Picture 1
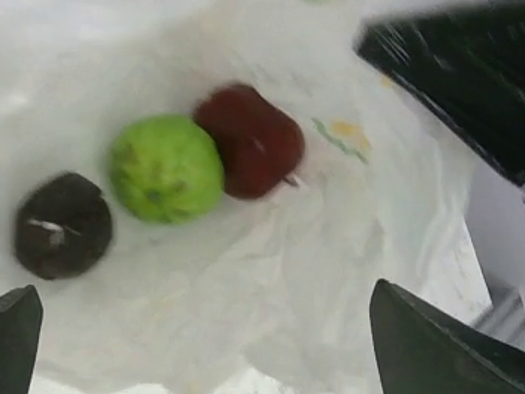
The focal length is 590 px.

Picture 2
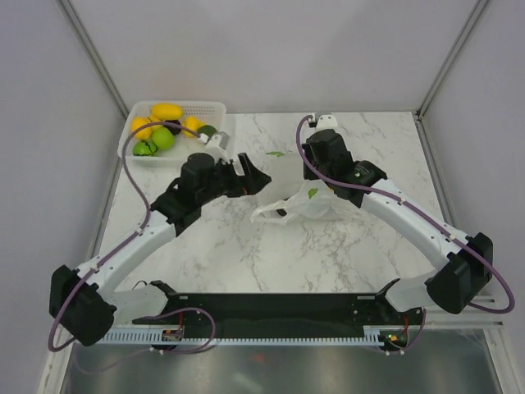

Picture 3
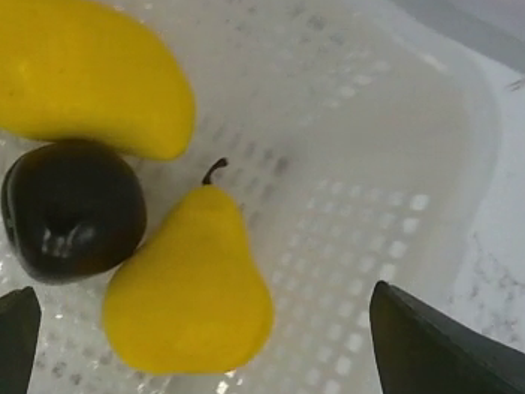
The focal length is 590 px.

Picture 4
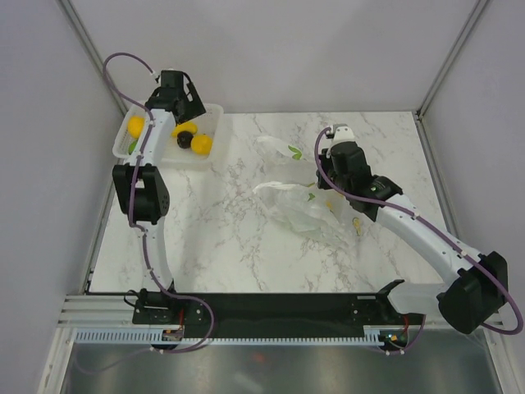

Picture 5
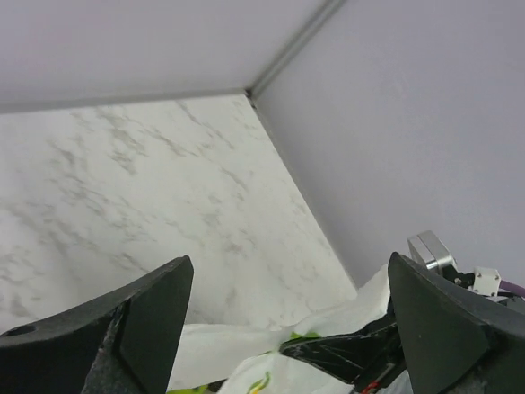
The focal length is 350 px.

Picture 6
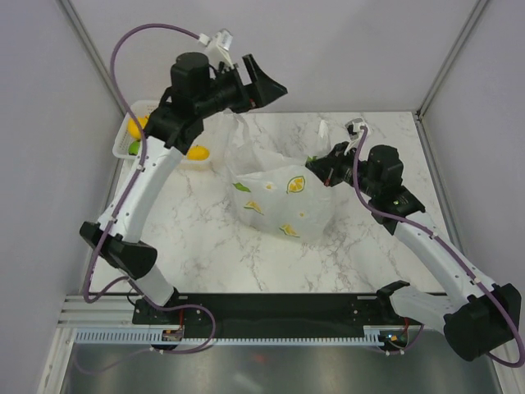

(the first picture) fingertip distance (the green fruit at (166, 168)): 8.8 in
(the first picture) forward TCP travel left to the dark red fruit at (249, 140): 8.7 in
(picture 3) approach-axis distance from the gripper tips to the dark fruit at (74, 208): 2.9 in
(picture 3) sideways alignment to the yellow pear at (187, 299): left by 0.3 in
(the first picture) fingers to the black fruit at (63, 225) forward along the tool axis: 5.1 in
